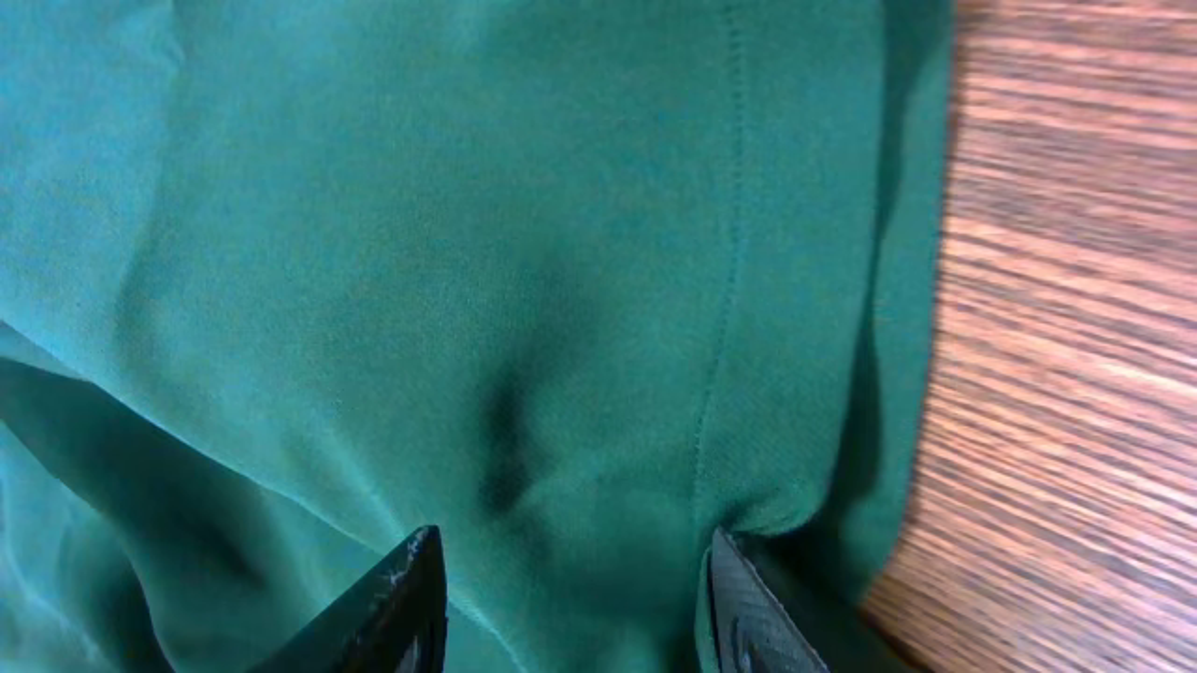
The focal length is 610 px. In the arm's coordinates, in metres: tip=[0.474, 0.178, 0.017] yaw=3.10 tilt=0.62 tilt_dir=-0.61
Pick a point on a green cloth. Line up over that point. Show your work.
Green cloth: at (468, 264)
Where the gripper would land: (634, 524)
Error right in the picture ≈ -0.033 m
Error up in the picture ≈ 0.046 m
Picture right, in the arm's axes = (cos(yaw), sin(yaw)) = (cos(3.10), sin(3.10)) = (-0.999, 0.042)
Picture up, in the arm's axes = (-sin(yaw), cos(yaw)) = (-0.042, -0.999)
Move = error right · picture right + error up · picture up = -0.033 · (-0.999, 0.042) + 0.046 · (-0.042, -0.999) = (0.031, -0.047) m
New position = tip + move = (0.474, 0.178) + (0.031, -0.047) = (0.505, 0.131) m
Distance to move = √(0.031² + (-0.047)²) = 0.056 m
Lined up before the move (within 0.02 m)? 0.056 ≥ 0.02, so no
